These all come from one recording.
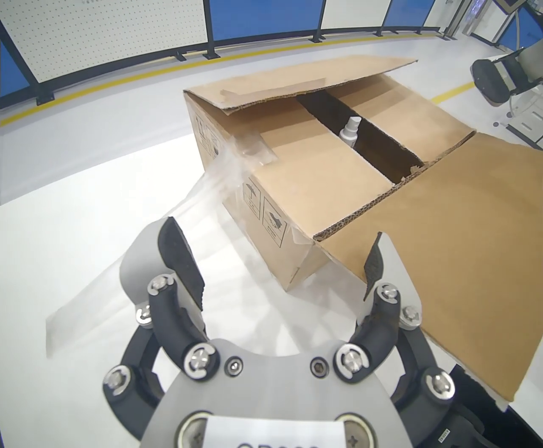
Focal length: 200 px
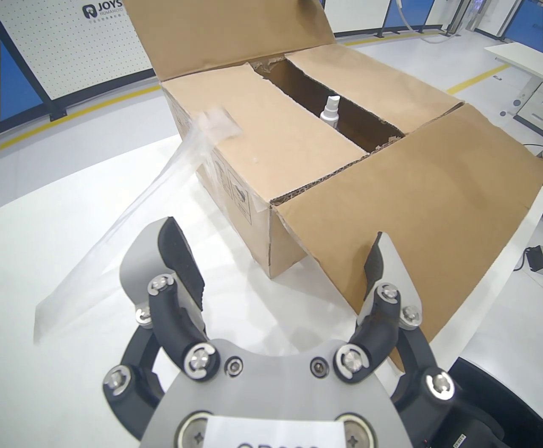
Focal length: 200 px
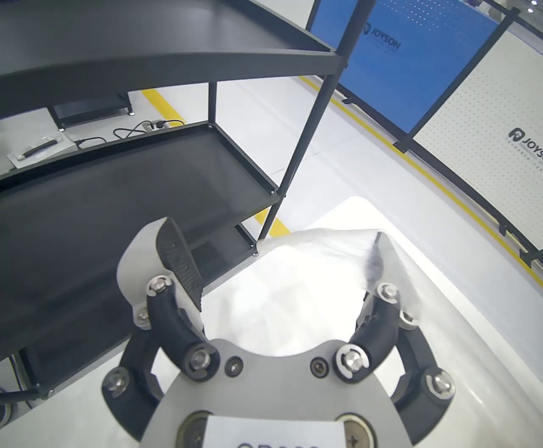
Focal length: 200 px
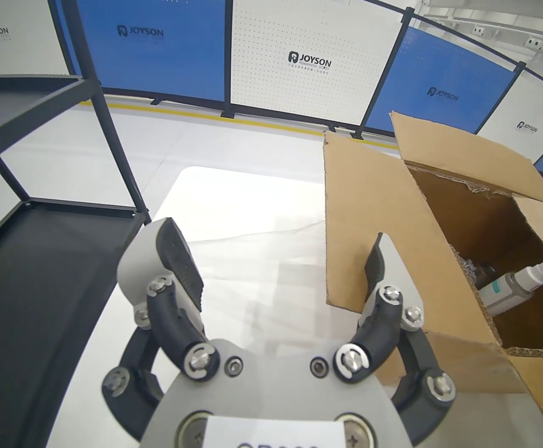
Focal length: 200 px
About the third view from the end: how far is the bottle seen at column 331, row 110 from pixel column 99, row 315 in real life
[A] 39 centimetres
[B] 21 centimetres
A
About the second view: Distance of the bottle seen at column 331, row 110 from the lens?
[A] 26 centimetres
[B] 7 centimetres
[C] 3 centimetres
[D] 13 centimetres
A
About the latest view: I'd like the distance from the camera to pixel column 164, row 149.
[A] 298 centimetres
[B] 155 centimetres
B
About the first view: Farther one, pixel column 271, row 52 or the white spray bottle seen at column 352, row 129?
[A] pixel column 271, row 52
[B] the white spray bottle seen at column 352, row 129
A
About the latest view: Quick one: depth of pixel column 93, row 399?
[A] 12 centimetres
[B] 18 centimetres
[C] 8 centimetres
B
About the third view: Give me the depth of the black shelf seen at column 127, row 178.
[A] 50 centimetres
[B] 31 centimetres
A
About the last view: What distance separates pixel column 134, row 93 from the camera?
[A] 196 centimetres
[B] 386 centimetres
A
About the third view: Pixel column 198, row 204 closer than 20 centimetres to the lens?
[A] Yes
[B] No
B
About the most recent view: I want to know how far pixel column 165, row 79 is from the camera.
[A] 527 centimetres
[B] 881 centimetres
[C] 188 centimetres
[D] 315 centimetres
C
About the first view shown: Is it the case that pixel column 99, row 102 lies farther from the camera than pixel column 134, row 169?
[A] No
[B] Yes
B
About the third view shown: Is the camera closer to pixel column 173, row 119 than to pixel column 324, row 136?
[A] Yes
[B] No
A
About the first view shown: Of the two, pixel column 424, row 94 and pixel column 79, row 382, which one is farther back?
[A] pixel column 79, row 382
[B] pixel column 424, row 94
B
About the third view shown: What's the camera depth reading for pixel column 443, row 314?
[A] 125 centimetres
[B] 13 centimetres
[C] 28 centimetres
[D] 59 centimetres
C
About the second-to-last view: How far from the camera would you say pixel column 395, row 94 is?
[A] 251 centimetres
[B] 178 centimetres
B
